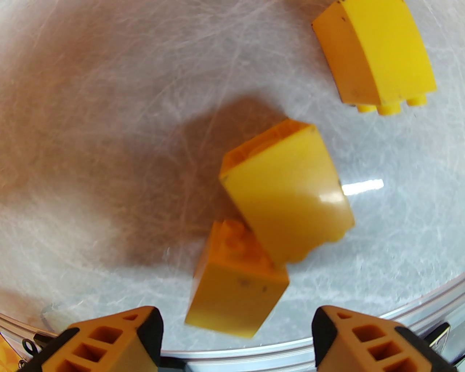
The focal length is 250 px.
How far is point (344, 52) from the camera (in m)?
0.067
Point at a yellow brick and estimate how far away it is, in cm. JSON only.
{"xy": [281, 180], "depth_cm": 7.1}
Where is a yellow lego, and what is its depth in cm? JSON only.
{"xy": [372, 44], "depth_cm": 5.3}
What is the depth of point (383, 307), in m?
0.135
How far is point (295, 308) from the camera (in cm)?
13.1
